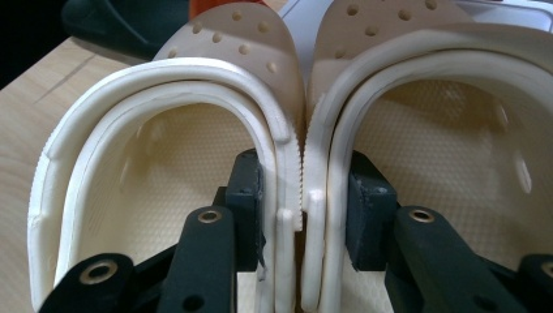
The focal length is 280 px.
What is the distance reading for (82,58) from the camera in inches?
13.66

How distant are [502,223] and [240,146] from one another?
13.6 cm

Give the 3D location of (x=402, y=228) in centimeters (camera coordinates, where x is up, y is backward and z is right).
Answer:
(-1.8, -6.8, 3.0)

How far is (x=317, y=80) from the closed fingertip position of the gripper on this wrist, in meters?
0.041

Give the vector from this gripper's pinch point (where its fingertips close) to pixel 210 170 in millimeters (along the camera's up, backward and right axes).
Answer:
(-2, -59, -48)

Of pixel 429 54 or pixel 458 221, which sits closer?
pixel 429 54

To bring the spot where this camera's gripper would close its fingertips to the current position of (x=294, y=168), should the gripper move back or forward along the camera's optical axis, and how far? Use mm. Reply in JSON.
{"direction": "back", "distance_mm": 19}

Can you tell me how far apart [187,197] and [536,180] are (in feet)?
0.542

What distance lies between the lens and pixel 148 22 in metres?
0.309

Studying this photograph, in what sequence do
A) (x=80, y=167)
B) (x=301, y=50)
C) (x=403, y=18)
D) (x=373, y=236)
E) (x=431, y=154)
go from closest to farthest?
(x=373, y=236) → (x=80, y=167) → (x=403, y=18) → (x=431, y=154) → (x=301, y=50)

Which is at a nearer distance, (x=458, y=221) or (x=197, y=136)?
(x=458, y=221)

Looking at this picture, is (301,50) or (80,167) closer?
(80,167)

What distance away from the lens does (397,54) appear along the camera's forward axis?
0.258ft

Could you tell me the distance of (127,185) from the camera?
15.4cm

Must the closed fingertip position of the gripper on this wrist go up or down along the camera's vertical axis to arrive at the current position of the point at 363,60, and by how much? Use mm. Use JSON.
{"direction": "up", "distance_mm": 34}

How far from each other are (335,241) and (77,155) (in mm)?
97

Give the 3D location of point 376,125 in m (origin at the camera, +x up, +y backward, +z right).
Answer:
(0.017, -0.162, 0.057)

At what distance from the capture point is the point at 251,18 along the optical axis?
0.516 ft

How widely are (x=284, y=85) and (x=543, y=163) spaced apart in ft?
0.340

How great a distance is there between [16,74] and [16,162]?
0.173 metres

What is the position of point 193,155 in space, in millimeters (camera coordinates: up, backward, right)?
(0, -173, -50)

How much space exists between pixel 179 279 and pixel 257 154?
61mm

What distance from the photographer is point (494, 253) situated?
120 millimetres

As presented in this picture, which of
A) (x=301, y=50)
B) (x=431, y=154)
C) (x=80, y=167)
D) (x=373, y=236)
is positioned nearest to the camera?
(x=373, y=236)

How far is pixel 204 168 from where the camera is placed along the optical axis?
173 millimetres

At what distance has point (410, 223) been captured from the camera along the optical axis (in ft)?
0.224

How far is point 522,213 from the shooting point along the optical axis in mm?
118
